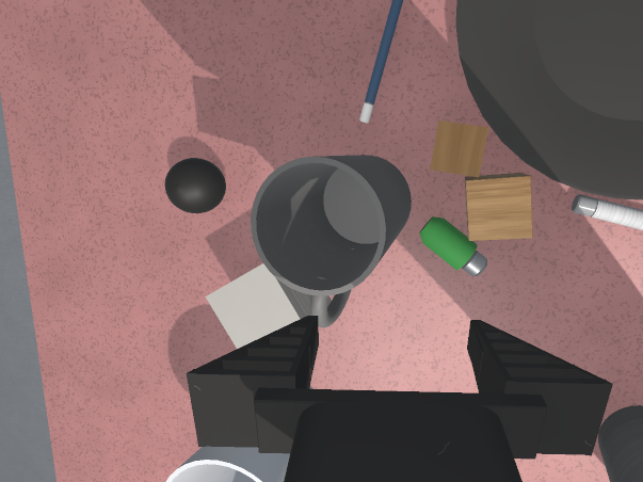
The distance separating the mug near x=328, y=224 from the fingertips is 14.6 centimetres.
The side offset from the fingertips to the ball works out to 13.9 centimetres to the left.
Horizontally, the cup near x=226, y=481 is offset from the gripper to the left.
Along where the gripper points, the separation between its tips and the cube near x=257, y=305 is 9.0 centimetres.
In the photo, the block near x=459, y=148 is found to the right of the gripper.
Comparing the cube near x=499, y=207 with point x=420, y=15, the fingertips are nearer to the cube near x=499, y=207.
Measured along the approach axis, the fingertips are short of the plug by 10.4 centimetres.
